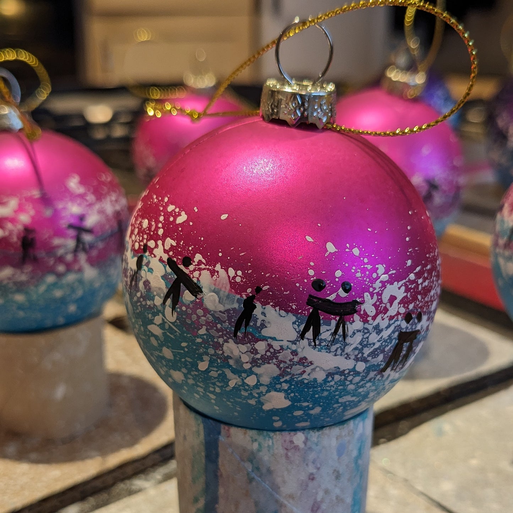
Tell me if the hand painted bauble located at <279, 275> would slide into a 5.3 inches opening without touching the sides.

yes

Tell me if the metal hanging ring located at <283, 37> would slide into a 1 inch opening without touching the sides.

yes

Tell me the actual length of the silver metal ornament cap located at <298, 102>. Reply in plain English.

0.7 inches.

